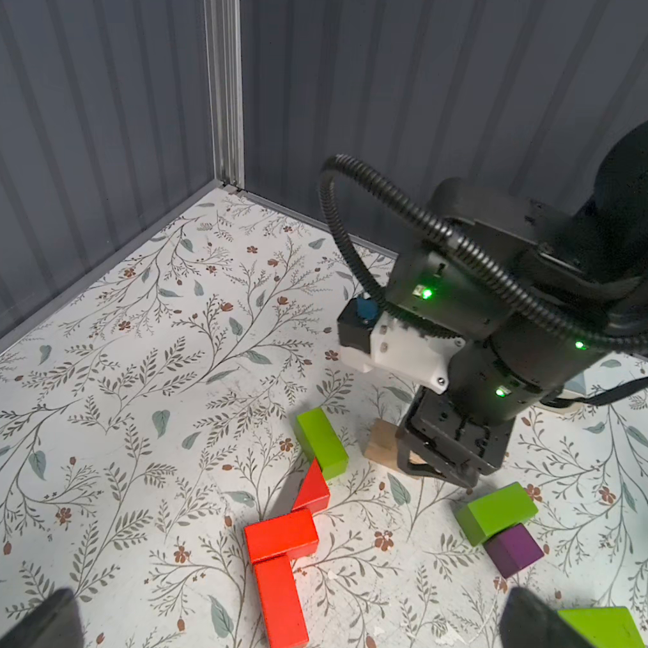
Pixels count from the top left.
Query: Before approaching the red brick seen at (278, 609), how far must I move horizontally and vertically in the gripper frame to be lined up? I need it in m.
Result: 0.007 left; 0.216 down
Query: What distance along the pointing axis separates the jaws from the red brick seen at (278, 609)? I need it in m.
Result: 0.151
